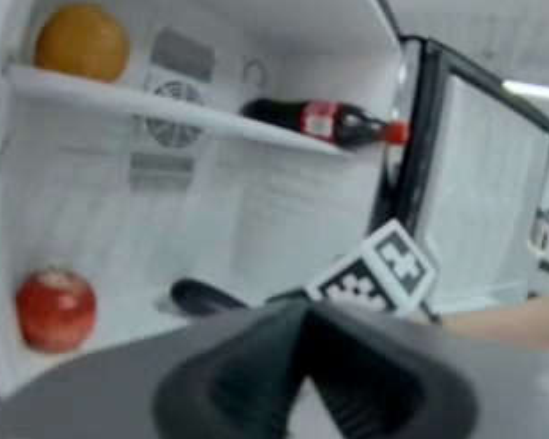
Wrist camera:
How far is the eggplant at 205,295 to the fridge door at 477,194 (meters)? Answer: Approx. 0.442 m
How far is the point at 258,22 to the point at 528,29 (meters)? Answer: Approx. 3.290 m
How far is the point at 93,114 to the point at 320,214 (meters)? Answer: Approx. 0.314 m
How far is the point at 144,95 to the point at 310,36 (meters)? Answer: Approx. 0.278 m
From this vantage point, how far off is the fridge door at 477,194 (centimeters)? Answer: Approx. 36.5 cm
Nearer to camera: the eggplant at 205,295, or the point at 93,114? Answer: The point at 93,114
